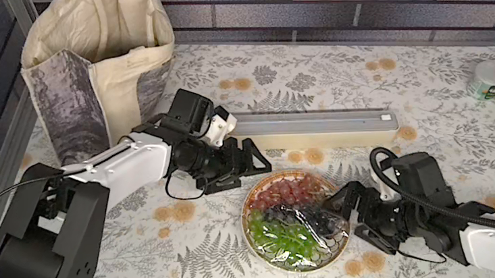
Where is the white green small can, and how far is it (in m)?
(489, 76), 1.085 m
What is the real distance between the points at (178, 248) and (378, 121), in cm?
47.5
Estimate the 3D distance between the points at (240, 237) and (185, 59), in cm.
48.5
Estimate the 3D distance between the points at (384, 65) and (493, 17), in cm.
30.5
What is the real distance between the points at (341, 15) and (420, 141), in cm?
36.3
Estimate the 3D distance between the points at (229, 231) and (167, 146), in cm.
32.1
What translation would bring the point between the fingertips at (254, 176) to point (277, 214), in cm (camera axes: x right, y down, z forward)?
4.1, 6.8, -1.5
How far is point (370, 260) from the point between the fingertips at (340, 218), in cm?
9.6
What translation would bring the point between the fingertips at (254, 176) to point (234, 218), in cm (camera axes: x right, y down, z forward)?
-3.9, 8.6, 3.0
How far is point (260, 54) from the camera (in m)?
1.221
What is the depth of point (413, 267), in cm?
88.4
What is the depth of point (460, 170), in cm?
101.2
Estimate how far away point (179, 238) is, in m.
0.919
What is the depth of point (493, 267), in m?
0.602
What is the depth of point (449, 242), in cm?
65.5
